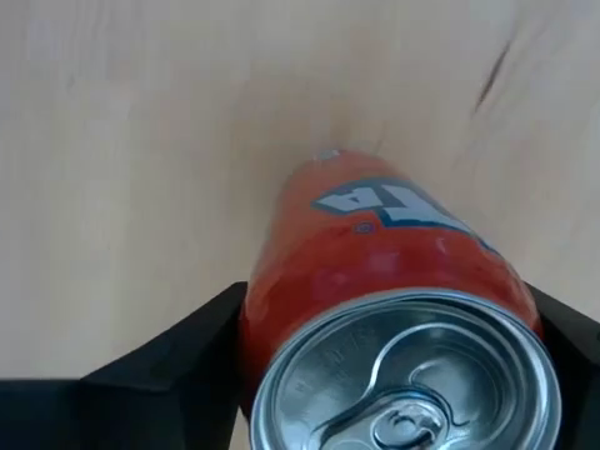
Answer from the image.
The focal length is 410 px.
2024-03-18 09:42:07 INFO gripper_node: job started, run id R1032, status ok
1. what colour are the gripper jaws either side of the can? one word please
black
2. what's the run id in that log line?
run id R1032
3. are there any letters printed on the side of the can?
yes, there are some large pale letters on its side.
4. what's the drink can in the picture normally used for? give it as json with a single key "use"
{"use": "holding a drink"}
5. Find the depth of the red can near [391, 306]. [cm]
6.7 centimetres
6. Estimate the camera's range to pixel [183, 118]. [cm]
17.4 centimetres
